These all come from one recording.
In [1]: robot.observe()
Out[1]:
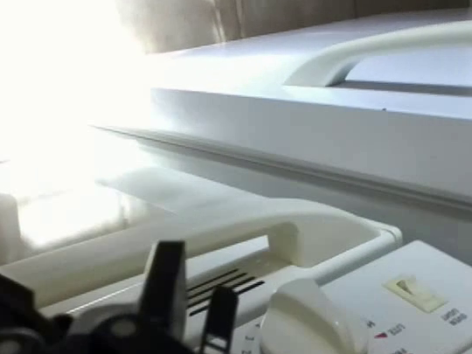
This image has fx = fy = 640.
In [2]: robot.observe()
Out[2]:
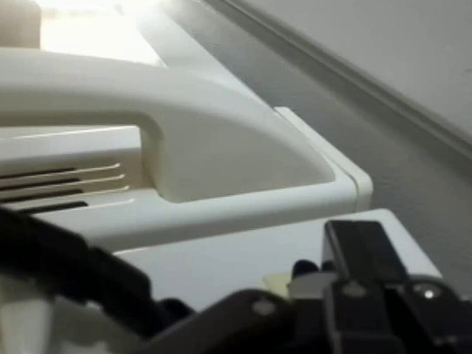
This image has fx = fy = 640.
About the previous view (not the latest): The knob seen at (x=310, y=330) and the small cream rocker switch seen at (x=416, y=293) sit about 8.1 cm from each other.
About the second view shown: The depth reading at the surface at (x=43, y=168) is 22.7 cm.
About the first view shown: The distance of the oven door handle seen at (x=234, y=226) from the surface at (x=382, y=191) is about 15.4 cm.
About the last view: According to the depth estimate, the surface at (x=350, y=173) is 23.5 cm from the camera.
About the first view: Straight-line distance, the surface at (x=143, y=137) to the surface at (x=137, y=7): 44.2 cm.
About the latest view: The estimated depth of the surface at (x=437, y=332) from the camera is 11.3 cm.
